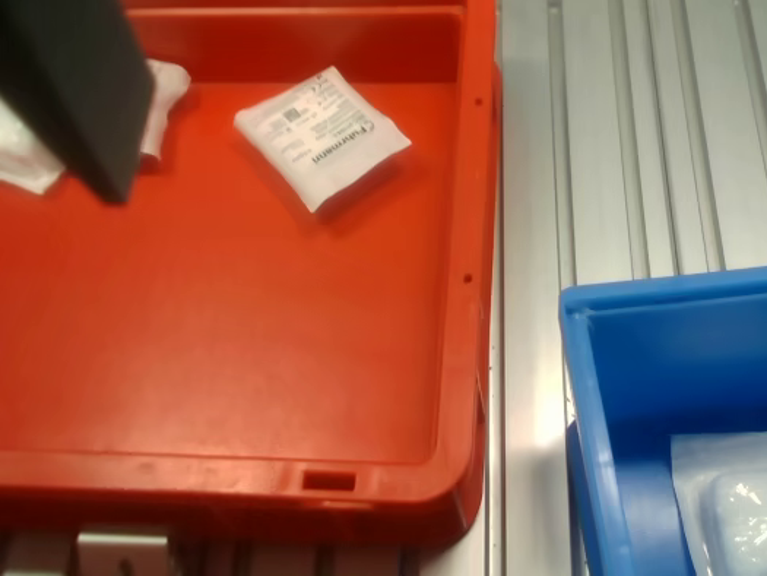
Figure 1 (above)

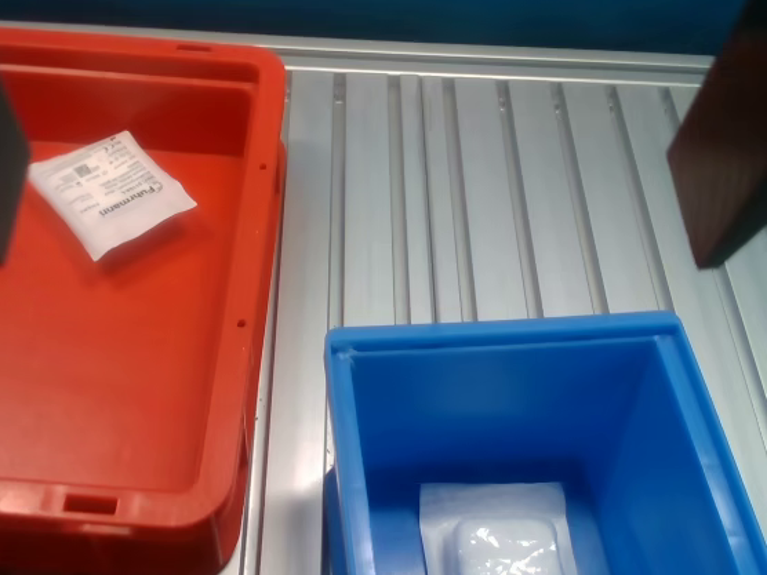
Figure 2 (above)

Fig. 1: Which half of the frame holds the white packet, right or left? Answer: Right.
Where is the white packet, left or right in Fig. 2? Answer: Left.
